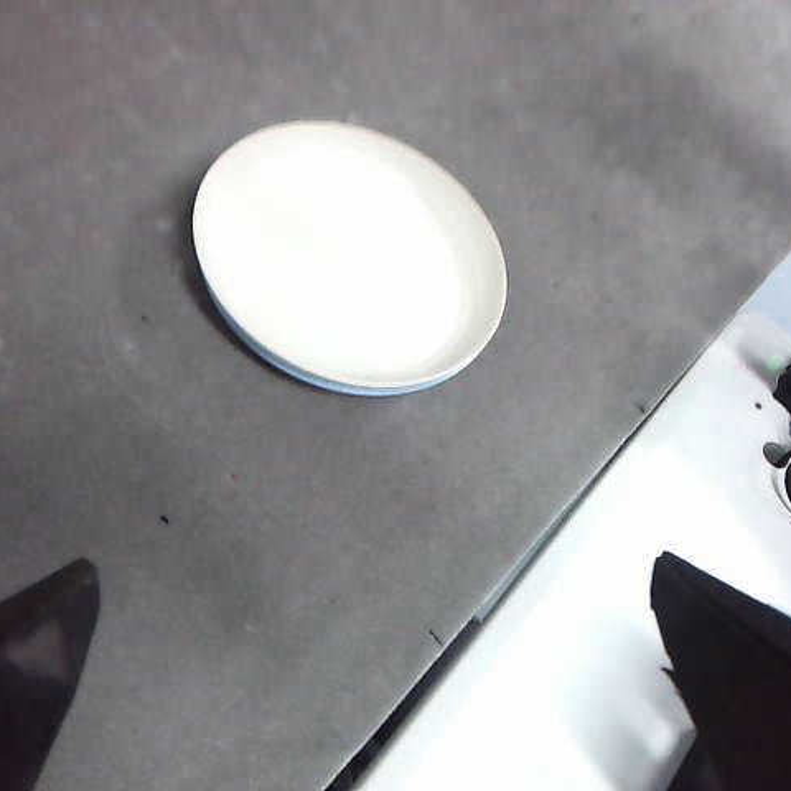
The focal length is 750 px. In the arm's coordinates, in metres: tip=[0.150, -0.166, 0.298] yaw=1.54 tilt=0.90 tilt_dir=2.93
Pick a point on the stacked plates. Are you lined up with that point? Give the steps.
Stacked plates: at (351, 257)
Where the gripper would land if lowered straight down: (252, 746)
Error right in the picture ≈ 0.040 m
Error up in the picture ≈ 0.296 m
Picture right, in the arm's axes = (cos(yaw), sin(yaw)) = (cos(1.54), sin(1.54)) = (0.031, 1.000)
Picture up, in the arm's axes = (-sin(yaw), cos(yaw)) = (-1.000, 0.031)
Move = error right · picture right + error up · picture up = 0.040 · (0.031, 1.000) + 0.296 · (-1.000, 0.031) = (-0.295, 0.049) m
Target = tip + move = (0.150, -0.166) + (-0.295, 0.049) = (-0.145, -0.117) m
Length of the move = √((-0.295)² + 0.049²) = 0.299 m
Lined up (within 0.02 m)? 0.299 ≥ 0.02, so no
